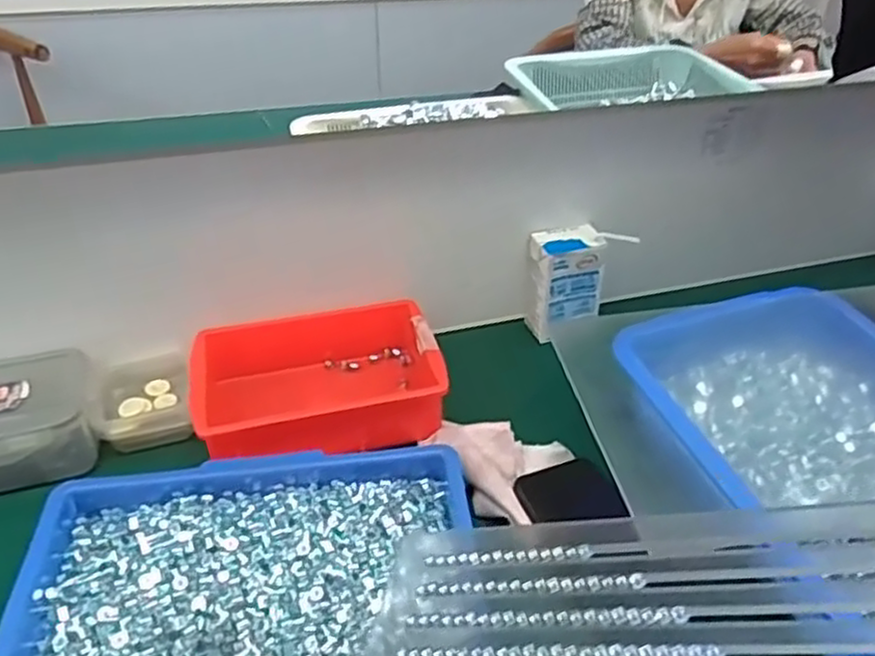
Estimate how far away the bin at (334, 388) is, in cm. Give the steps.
Endpoints: (188, 406), (447, 367)
Physical size ≈ 23.0 cm
Apparent size = sqrt((447 - 188)^2 + (406 - 367)^2) = 262 px
Focal length ≈ 730 px
Distance = focal length * physical size / apparent size = 730 * 23.0 / 262 = 64.1 cm
